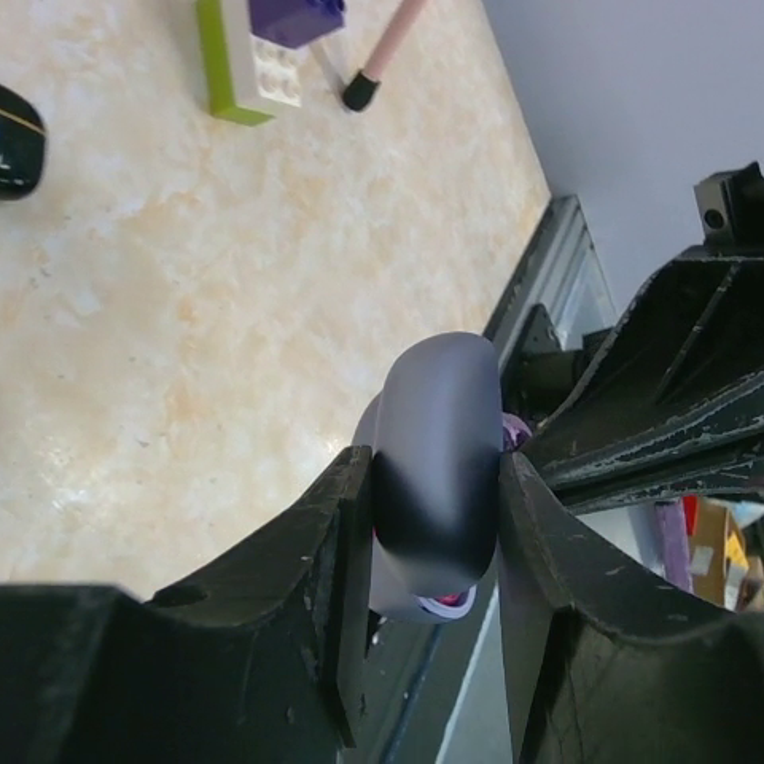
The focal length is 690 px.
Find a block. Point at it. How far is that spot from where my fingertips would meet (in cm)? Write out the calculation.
Where the fingertips would meet: at (431, 471), depth: about 14.9 cm
Block: at (249, 64), depth: about 36.3 cm
Forward = object depth - fingertip depth = 36.3 - 14.9 = 21.4 cm
Right of the fingertips: about -9.7 cm
Down from the fingertips: about -18.8 cm
Straight-line distance = sqrt(forward^2 + right^2 + down^2) = sqrt(21.4^2 + (-9.7)^2 + (-18.8)^2) = 30.1 cm
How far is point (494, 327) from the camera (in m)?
0.66
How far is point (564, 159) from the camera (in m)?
0.84
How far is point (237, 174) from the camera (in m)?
0.39
